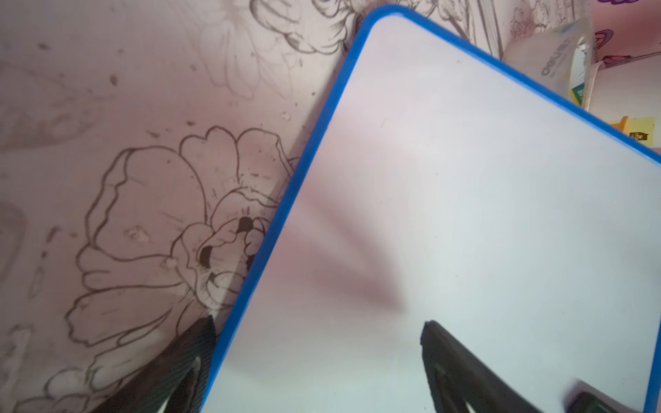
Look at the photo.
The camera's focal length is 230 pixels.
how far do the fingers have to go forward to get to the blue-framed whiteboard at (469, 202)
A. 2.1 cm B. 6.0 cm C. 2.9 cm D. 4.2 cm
D.
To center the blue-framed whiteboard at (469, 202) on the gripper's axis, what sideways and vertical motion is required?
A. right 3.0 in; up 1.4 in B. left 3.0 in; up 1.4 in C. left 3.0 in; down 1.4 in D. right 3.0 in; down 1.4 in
A.
